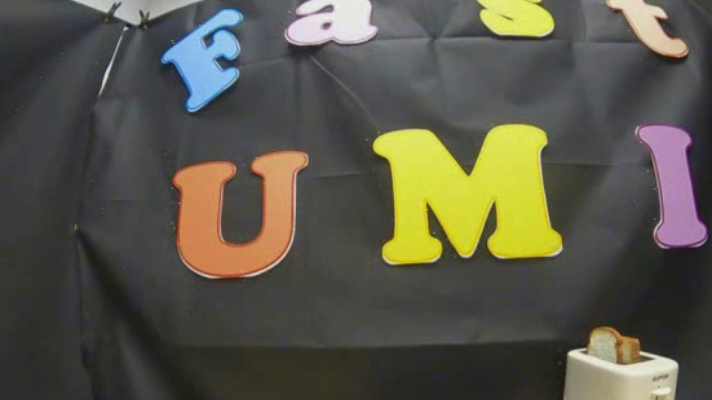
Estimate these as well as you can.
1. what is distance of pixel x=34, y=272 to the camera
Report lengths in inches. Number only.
27.1
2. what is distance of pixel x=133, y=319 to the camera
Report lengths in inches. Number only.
30.0
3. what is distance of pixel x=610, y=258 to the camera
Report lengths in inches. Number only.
25.8
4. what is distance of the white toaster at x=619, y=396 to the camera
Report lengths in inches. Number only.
16.3
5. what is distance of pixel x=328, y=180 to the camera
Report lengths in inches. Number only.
31.7
